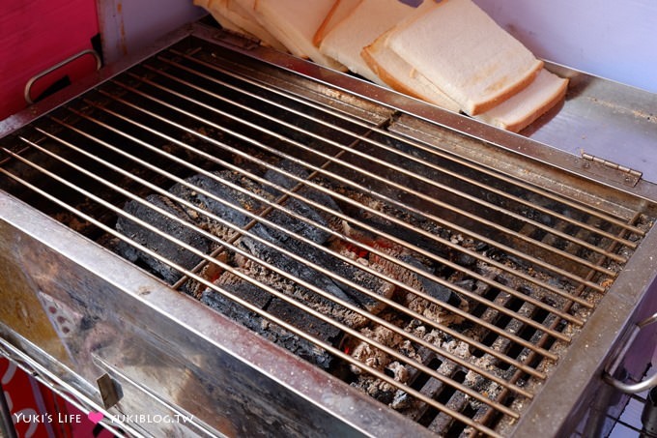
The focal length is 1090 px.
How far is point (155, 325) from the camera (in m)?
0.859
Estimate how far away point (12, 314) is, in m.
0.999
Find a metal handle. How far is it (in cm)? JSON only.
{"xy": [57, 67], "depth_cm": 106.2}
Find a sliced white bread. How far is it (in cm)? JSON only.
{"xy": [403, 74], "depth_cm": 110.4}
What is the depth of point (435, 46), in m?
1.096
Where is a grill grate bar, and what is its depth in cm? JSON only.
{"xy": [319, 268], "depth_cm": 88.9}
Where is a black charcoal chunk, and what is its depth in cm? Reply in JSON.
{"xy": [317, 275], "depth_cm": 93.0}
